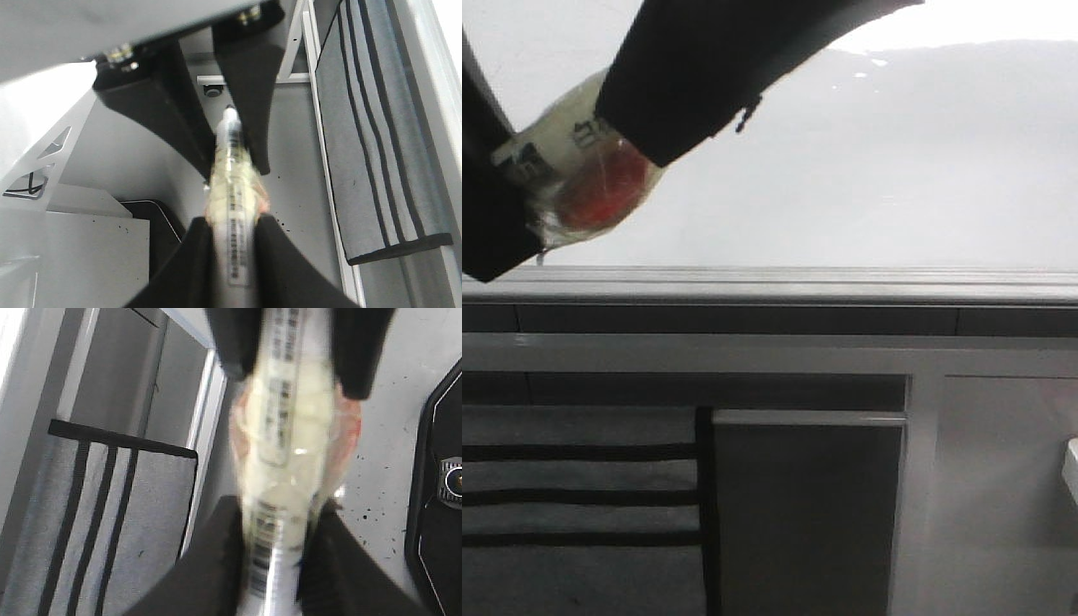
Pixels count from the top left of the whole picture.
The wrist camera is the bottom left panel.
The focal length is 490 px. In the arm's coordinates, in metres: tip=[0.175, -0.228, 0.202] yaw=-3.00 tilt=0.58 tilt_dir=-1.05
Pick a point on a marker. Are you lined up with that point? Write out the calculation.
Marker: at (289, 364)
Spot straight below the gripper: (274, 533)
Offset right in the image ≈ 0.010 m
Offset up in the image ≈ 0.031 m
Image right, in the arm's axes = (cos(yaw), sin(yaw)) = (cos(-3.00), sin(-3.00)) = (-0.990, -0.141)
Image up, in the arm's axes = (-sin(yaw), cos(yaw)) = (0.141, -0.990)
Move = offset right × image right + offset up × image up = 0.010 × (-0.990, -0.141) + 0.031 × (0.141, -0.990) = (-0.006, -0.032) m
New position = tip + move = (0.175, -0.228) + (-0.006, -0.032) = (0.169, -0.260) m
Distance to move = √((-0.006)² + (-0.032)²) = 0.033 m
Lined up (within 0.02 m)? 0.033 ≥ 0.02, so no
